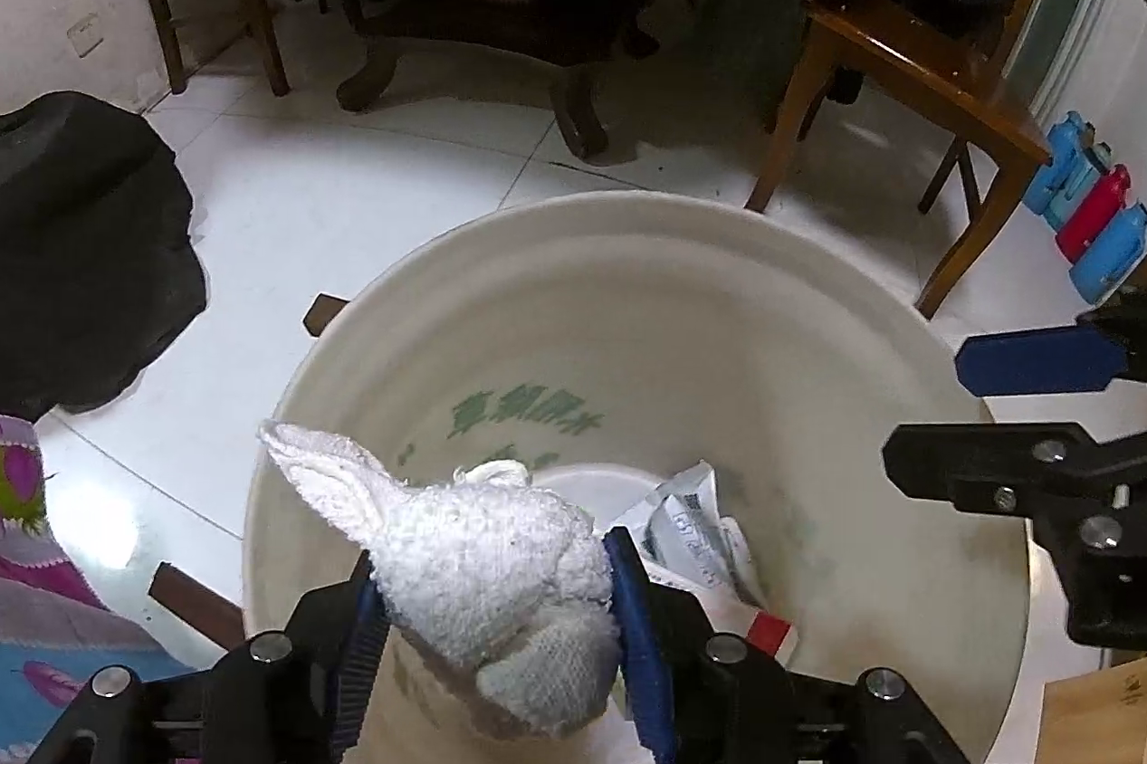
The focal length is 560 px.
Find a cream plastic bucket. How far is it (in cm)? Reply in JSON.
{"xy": [674, 331], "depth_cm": 23.6}
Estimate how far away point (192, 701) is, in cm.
6.7
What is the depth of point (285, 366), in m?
0.739
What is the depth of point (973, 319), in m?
0.767
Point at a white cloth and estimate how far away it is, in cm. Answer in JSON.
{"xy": [493, 576], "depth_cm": 9.0}
